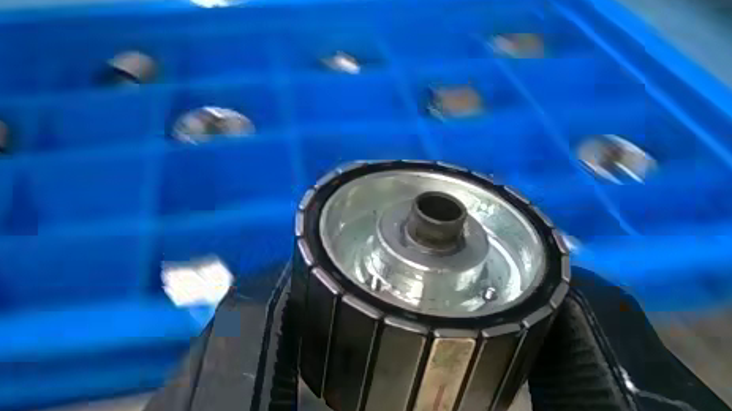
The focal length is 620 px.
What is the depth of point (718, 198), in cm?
23.2
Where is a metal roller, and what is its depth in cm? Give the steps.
Position in the image: (430, 274)
Opposite edges: (291, 293), (556, 307)
Size in pixels = sqrt((556 - 291)^2 + (307 - 293)^2) = 265 px
Actual size ≈ 3.3 cm
Distance from the camera = focal length * actual size / size in pixels = 620 * 3.3 / 265 = 7.7 cm
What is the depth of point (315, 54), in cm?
33.2
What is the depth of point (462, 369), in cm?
7.4
